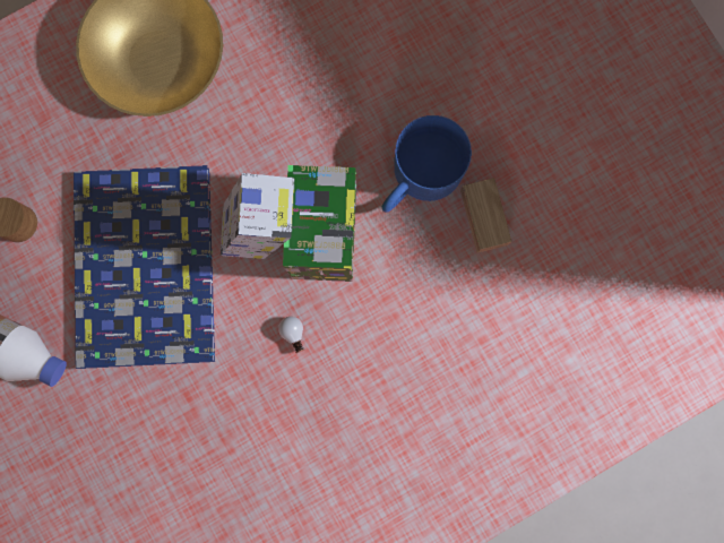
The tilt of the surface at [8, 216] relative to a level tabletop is 0°.
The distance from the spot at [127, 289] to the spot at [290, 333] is 0.19 m.
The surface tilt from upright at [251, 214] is 75°.
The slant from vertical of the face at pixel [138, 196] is 90°.
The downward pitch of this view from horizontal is 83°.
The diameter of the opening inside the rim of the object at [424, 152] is 0.08 m.
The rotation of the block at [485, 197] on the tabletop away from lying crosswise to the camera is 76°.
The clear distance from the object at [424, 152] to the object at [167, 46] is 0.21 m.
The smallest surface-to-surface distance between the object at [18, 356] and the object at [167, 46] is 0.25 m.
